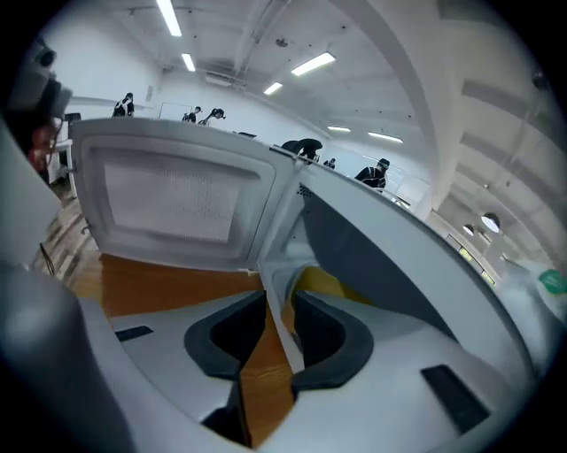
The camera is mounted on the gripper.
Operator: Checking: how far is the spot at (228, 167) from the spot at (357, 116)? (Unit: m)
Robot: 5.963 metres
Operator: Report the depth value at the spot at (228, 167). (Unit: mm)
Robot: 160 millimetres
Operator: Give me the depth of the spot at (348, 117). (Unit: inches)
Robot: 156.5 inches
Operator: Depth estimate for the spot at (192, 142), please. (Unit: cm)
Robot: 12.8 centimetres
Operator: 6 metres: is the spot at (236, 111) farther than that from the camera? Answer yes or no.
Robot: no
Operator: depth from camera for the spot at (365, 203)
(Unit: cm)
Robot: 10.0 centimetres
